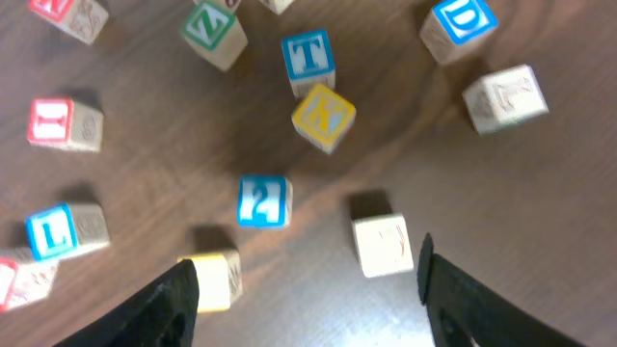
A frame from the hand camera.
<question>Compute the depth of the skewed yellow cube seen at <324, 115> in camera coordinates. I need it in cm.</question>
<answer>19.6 cm.</answer>
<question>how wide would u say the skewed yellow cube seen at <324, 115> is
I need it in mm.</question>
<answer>34 mm.</answer>
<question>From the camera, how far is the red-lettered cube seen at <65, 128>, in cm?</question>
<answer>20.7 cm.</answer>
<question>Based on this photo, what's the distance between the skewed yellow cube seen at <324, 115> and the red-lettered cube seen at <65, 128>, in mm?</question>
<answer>173 mm.</answer>
